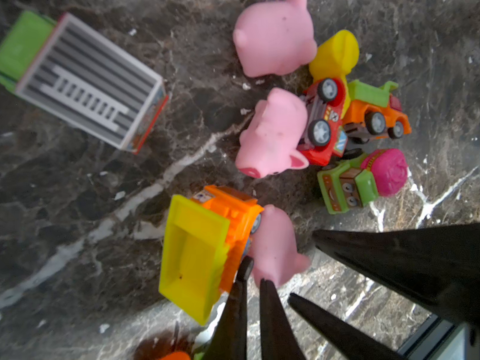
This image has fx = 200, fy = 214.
1. How big is the gap between the gripper tips and the grey striped box at 83,79 in inches? Digits only.
3.9
2. Q: how far are the fingertips from the pink pig at 273,35 in inches? Digits only.
4.4
